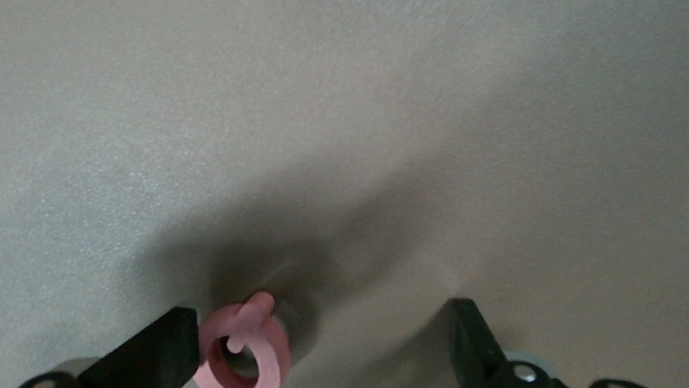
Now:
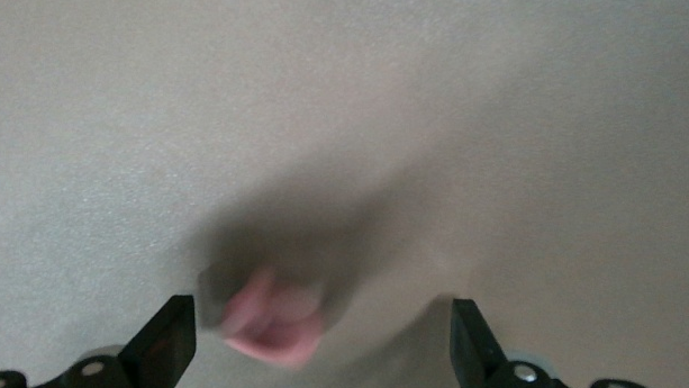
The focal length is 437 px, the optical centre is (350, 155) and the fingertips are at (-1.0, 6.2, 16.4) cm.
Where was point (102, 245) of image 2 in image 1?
[63, 249]
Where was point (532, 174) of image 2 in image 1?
[523, 171]
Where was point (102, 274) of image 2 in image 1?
[63, 281]
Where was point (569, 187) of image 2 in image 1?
[563, 184]
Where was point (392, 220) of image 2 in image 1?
[376, 221]
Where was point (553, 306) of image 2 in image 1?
[554, 309]
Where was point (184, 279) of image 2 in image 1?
[152, 285]
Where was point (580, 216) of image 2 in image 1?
[576, 215]
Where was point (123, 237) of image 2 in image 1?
[84, 241]
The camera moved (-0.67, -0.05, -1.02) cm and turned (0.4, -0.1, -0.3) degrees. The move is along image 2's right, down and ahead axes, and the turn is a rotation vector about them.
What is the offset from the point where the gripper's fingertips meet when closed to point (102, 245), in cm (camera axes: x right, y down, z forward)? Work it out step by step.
Match in image 1: (63, 249)
Lens distortion: small
With the camera's turn undone = (63, 249) rotated by (-0.4, 0.1, 0.3) degrees = (63, 251)
Shift in x = 63 − 102 = -39 px
Pixels from centre = 63 − 350 = -287 px
Depth = (focal length × move right − pixels from centre × move ahead) / shift = (437 × (-0.67) − (-287) × (-1.02)) / (-39) = (-292.79 − 292.74) / (-39) = -585.53 / (-39) = 15.0 cm
Right of the camera = (x − centre x) × depth / focal length = (102 − 350) × 15.0 / 437 = -8.5 cm
Down from the camera = (y − centre y) × depth / focal length = (245 − 155) × 15.0 / 437 = 3.1 cm
Offset = (right, down, depth) − fingertips = (-8.5, 3.1, 15.0) − (-1.0, 6.2, 16.4) = (-7.5, -3.1, -1.4) cm
Between the fingers? no
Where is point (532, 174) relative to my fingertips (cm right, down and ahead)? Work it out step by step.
Match in image 1: (523, 171)
Lens distortion: small
With the camera's turn undone = (523, 171) rotated by (-0.4, 0.1, 0.3) degrees = (524, 175)
Shift in x = 524 − 532 = -8 px, too small to triangulate
Depth ≈ 14.5 cm
Right of the camera = (x − centre x) × depth / focal length = (532 − 350) × 14.5 / 437 = 6.0 cm
Down from the camera = (y − centre y) × depth / focal length = (174 − 155) × 14.5 / 437 = 0.6 cm
Offset = (right, down, depth) − fingertips = (6.0, 0.6, 14.5) − (-1.0, 6.2, 16.4) = (7.0, -5.6, -1.9) cm
Between the fingers? no
